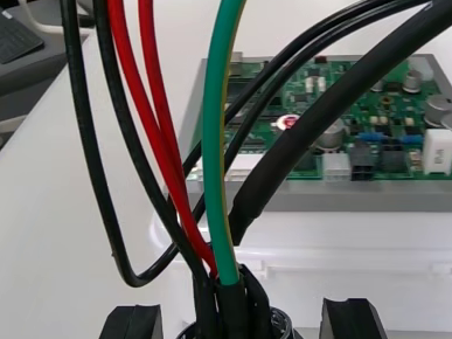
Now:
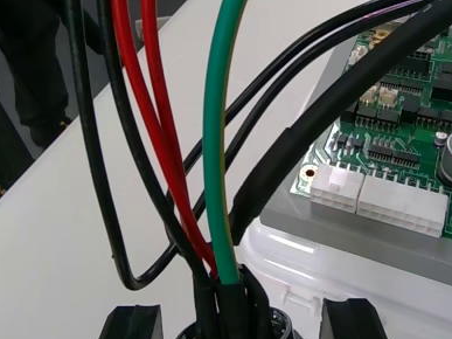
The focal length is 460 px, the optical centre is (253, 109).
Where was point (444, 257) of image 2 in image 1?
[289, 190]
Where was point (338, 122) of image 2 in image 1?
hidden
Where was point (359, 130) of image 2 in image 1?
hidden
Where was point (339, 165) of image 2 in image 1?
hidden
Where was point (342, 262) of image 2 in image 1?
hidden
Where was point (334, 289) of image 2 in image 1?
hidden
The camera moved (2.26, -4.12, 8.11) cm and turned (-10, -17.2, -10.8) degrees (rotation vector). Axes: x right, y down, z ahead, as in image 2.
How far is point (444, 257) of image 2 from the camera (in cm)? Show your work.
In image 1: (289, 190)
Lens distortion: small
With the camera's turn undone = (289, 190) rotated by (10, 17.2, 10.8) degrees = (424, 131)
Shift in y = 131 - 257 = -126 px
Pixels from centre = 131 - 109 = 22 px
Depth = (focal length × move down - pixels from centre × move ahead) / shift = (460 × (-4.12) - 22 × 8.11) / (-126) = (-1895.2 - 178.42) / (-126) = -2073.62 / (-126) = 16.5 cm
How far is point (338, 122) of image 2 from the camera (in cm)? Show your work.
In image 1: hidden, so can't triangulate
Depth by eye ≈ 21.7 cm
